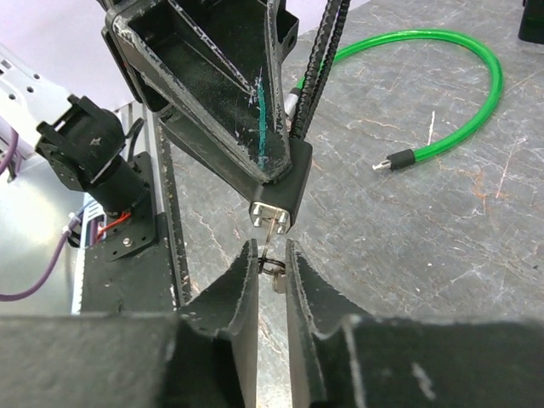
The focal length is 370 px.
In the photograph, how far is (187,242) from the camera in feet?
1.416

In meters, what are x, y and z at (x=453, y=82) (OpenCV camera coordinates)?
(0.225, -0.151, 0.449)

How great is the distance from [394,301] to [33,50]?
0.698m

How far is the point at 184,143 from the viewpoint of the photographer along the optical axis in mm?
188

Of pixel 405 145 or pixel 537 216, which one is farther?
pixel 405 145

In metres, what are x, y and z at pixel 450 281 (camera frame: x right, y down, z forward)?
(0.147, 0.064, 0.297)

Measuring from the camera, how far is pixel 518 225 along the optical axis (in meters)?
0.306

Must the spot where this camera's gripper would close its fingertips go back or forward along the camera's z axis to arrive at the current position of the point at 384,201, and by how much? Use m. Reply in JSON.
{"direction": "forward", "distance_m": 0.221}

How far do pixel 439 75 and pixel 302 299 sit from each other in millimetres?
474

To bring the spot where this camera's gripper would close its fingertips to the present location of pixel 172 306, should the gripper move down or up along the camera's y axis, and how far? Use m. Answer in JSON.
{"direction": "down", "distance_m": 0.088}

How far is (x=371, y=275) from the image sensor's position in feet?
1.064

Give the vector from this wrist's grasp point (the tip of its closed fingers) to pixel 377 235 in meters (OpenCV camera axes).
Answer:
(0.100, 0.013, 0.199)

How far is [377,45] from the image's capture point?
0.562m

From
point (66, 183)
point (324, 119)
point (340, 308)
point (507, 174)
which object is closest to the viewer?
point (340, 308)

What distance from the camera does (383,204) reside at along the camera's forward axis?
0.369 metres

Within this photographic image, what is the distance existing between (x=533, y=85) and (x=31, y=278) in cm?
65.7

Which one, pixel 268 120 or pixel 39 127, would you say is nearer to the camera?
pixel 268 120

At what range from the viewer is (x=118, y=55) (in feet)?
0.531

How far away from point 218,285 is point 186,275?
31.8 centimetres

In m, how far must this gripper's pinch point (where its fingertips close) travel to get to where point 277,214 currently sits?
0.017

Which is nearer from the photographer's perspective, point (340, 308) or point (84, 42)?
point (340, 308)

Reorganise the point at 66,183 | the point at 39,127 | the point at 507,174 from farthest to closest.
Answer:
the point at 66,183 > the point at 39,127 > the point at 507,174

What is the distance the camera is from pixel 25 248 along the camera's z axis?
53.6cm

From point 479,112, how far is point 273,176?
0.351 metres

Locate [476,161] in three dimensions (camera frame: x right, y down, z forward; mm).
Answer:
(205, -42, 363)

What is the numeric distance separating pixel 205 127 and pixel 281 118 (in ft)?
0.098

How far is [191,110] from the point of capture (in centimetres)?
14.0
